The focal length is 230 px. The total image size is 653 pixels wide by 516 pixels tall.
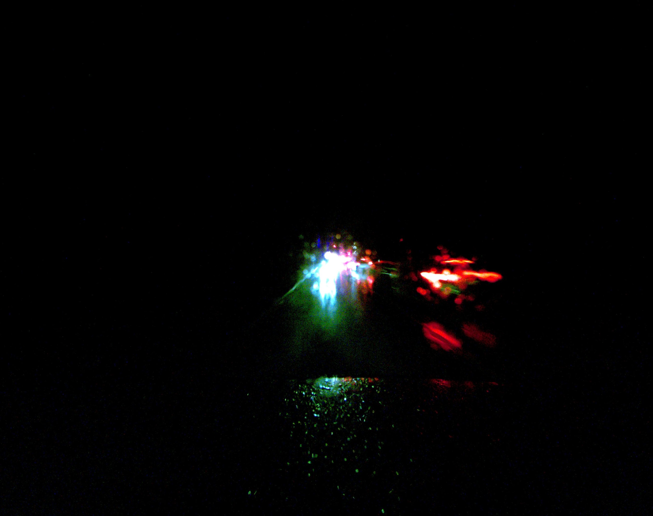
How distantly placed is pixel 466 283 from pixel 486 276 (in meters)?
0.55

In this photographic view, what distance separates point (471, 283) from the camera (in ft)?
18.6

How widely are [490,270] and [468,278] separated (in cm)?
52

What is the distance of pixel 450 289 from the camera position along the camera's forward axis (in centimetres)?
586

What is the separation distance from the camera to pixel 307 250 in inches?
2198

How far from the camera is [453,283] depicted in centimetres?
607

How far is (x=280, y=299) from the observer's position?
355 inches

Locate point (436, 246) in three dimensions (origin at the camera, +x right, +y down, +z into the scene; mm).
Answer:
(25760, -3361, 54115)

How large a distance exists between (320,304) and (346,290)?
305 centimetres

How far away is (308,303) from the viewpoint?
8.40 meters

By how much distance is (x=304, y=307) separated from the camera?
25.8ft

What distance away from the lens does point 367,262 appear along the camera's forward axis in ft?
74.3

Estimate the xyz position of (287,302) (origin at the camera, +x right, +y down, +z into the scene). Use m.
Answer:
(-1.55, 1.61, 8.85)

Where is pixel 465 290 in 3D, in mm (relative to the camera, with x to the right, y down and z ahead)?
(3530, 765, 5878)

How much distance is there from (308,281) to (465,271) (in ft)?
37.1

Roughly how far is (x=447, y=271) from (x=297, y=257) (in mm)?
33119

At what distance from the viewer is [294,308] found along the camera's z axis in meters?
7.58
